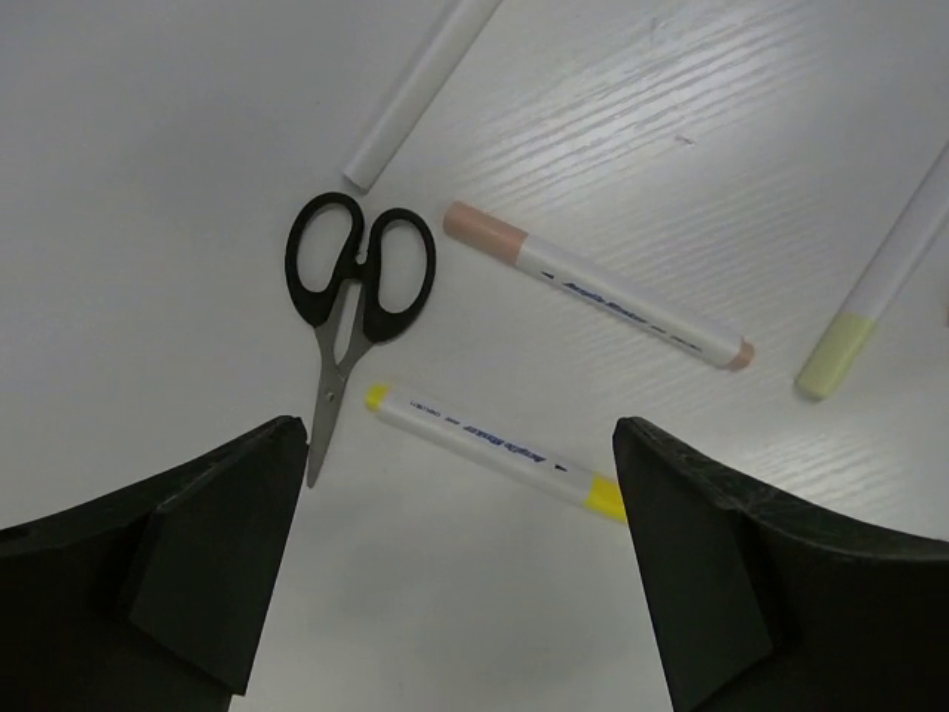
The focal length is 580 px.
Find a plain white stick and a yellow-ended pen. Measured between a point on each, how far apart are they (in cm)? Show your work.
Plain white stick: pixel (423, 89), depth ≈ 21.0 cm
Yellow-ended pen: pixel (494, 451), depth ≈ 22.2 cm
Gap in the image plane ≈ 13.6 cm
Depth gap = 22.2 - 21.0 = 1.2 cm
Distance = √(gap in the image plane² + depth gap²) = √(13.6² + 1.2²) = 13.7 cm
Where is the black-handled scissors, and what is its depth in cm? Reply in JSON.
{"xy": [353, 297], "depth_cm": 22.1}
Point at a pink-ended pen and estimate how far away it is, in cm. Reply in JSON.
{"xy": [593, 285], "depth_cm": 20.8}
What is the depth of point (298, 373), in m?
0.23
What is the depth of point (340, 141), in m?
0.22
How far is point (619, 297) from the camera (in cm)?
20.8
